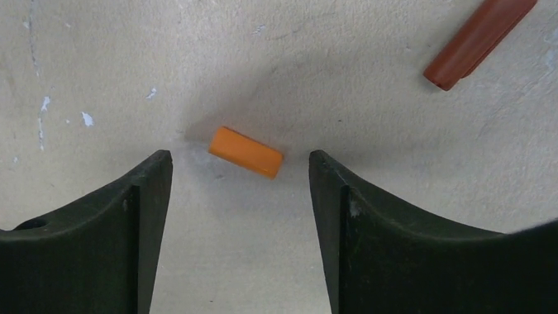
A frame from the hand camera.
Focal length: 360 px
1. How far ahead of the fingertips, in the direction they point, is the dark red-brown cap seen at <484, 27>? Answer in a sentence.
The dark red-brown cap seen at <484, 27> is 1.5cm ahead.
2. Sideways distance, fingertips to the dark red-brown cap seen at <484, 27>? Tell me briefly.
8.0cm right, more or less.
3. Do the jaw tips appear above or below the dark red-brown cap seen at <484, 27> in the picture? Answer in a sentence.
The jaw tips appear below the dark red-brown cap seen at <484, 27> in the picture.
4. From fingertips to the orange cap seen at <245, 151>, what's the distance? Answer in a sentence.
The fingertips are 0.4cm from the orange cap seen at <245, 151>.
